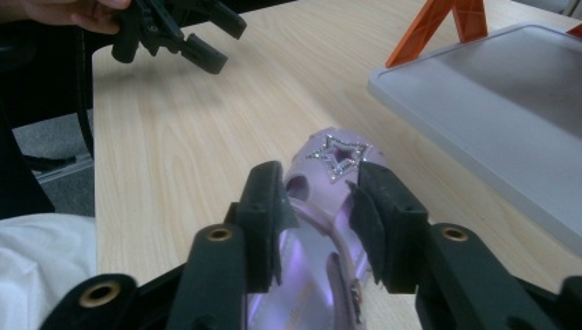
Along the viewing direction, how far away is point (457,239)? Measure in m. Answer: approximately 0.066 m
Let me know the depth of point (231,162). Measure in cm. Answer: approximately 24.5 cm
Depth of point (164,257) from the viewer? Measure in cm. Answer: approximately 18.9 cm
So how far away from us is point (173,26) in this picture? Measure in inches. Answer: approximately 10.7 in
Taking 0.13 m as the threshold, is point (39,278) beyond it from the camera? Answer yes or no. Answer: yes
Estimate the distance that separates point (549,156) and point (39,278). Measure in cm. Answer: approximately 42.7 cm
